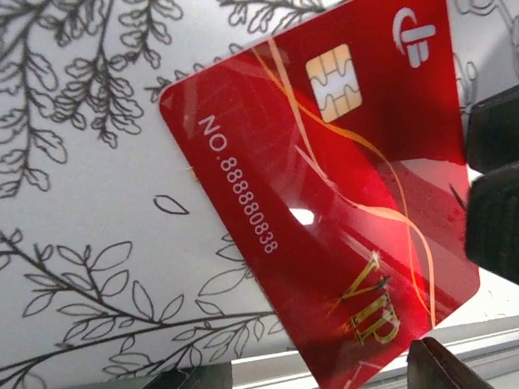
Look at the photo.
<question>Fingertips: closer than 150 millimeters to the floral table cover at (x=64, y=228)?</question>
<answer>Yes</answer>
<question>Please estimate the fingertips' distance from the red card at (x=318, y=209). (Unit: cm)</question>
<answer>About 4.1 centimeters</answer>
